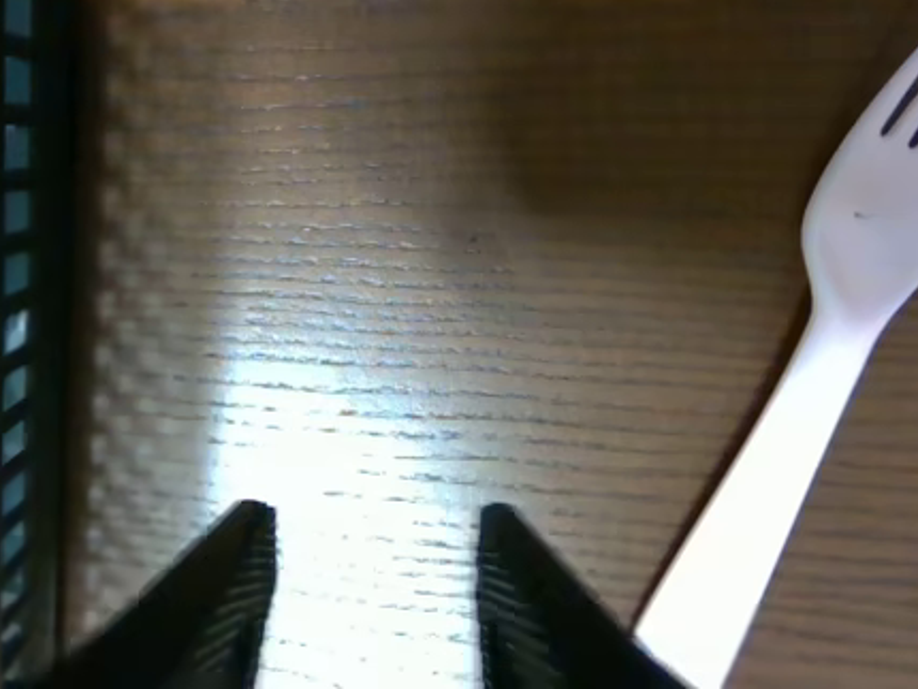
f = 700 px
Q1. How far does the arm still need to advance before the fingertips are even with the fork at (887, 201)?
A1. about 5.9 centimetres

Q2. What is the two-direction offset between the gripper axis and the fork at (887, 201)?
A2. right: 10.1 centimetres and up: 3.3 centimetres

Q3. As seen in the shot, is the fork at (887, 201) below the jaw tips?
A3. no

